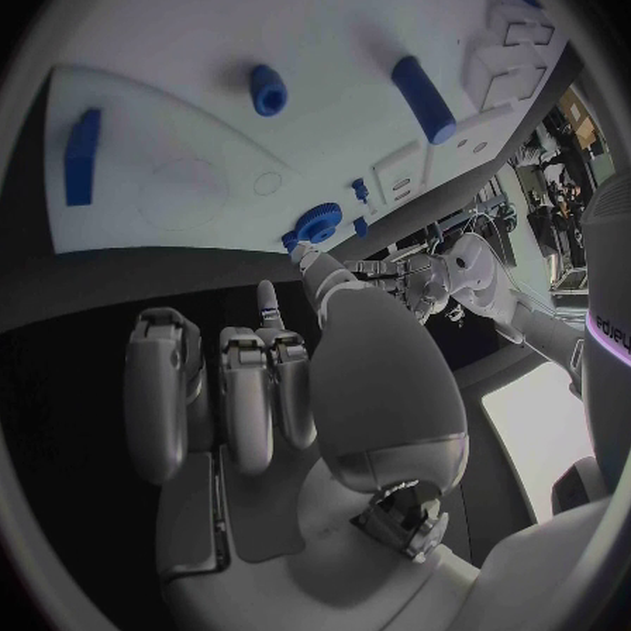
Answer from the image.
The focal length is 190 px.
Q: Tell me the distance from the viewpoint to point x=438, y=140. Report lengths in millimeters.
A: 62
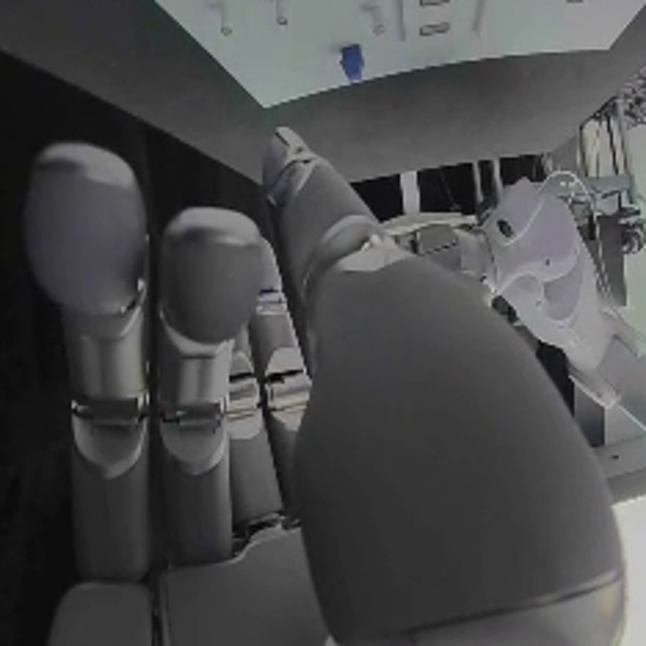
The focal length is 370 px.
Q: Tell me the distance from the viewpoint to point x=332, y=75. Report lengths in millimeters.
A: 341
